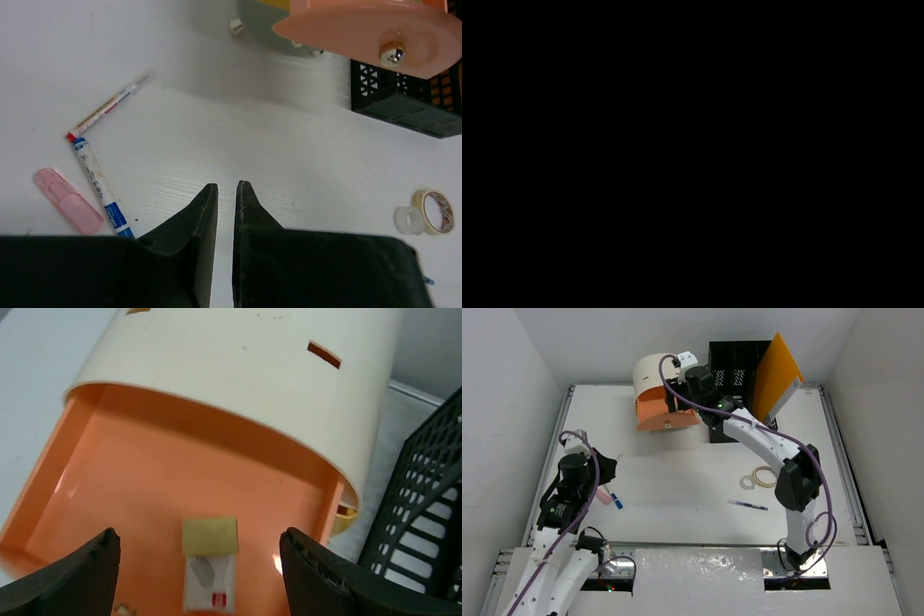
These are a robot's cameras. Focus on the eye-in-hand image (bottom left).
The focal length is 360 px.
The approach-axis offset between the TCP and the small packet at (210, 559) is 1.0 inches.
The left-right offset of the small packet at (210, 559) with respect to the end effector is 0.2 inches to the right.
